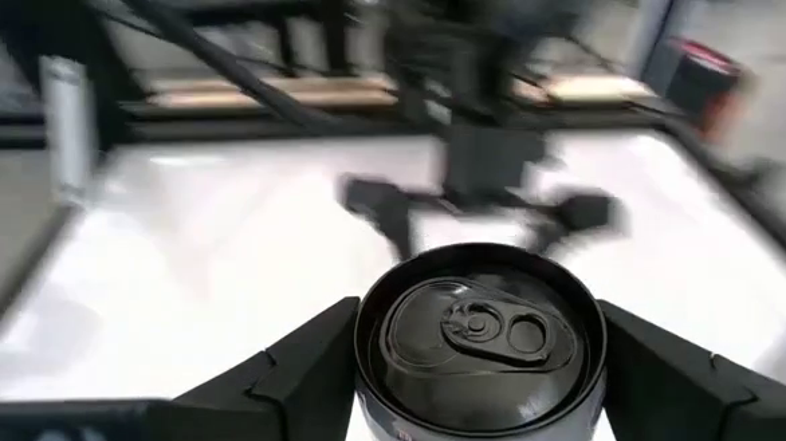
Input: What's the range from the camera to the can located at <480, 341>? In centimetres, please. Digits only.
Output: 9
